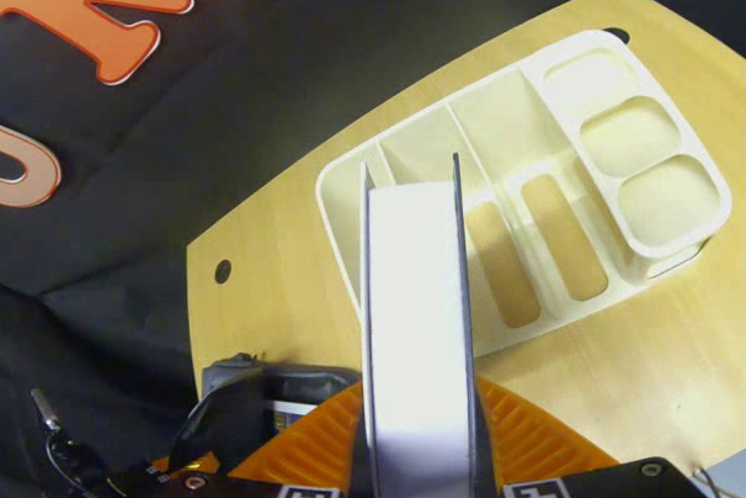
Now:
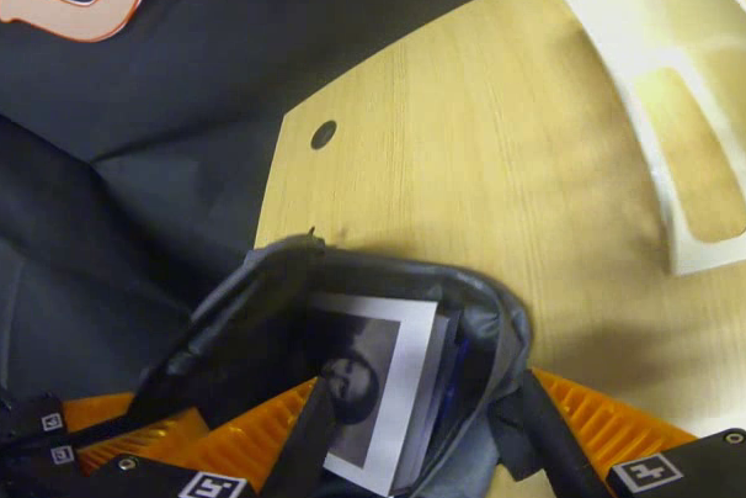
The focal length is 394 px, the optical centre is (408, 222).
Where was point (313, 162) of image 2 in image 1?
[220, 293]
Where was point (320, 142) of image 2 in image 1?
[222, 277]
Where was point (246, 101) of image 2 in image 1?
[155, 240]
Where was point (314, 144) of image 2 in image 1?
[217, 279]
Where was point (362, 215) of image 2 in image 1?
[265, 332]
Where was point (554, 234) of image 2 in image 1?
hidden
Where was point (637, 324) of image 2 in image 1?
hidden
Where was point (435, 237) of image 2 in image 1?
[317, 349]
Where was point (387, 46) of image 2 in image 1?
[253, 190]
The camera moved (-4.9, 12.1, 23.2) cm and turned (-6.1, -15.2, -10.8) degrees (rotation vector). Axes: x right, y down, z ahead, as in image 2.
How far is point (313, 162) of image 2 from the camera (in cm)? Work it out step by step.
In image 1: (220, 293)
Lens distortion: too large to triangulate
Depth: about 57.1 cm
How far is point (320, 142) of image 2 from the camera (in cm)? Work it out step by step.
In image 1: (222, 277)
Lens distortion: too large to triangulate
Depth: about 58.3 cm
